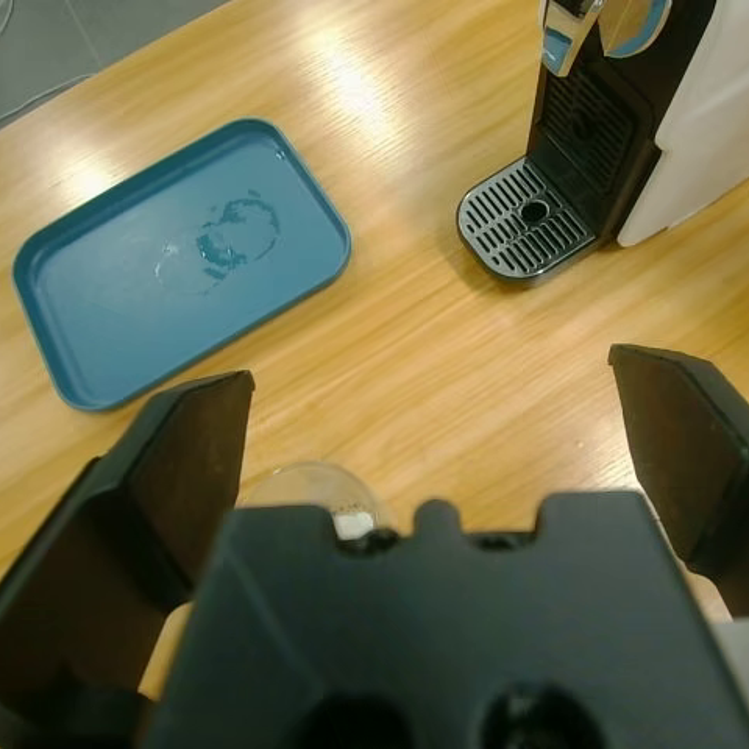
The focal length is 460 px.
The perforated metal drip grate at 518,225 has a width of 7 centimeters.
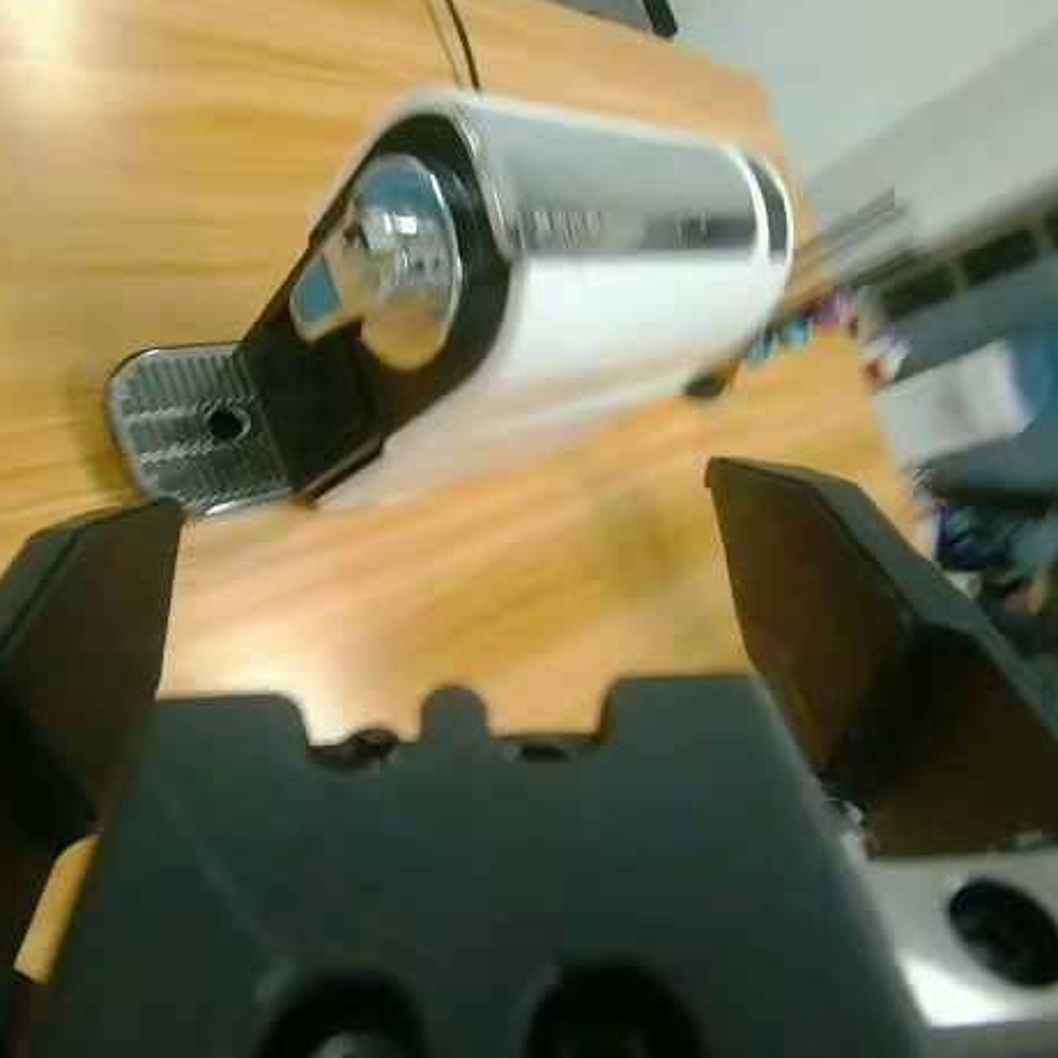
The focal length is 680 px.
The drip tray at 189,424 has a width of 7 centimeters.
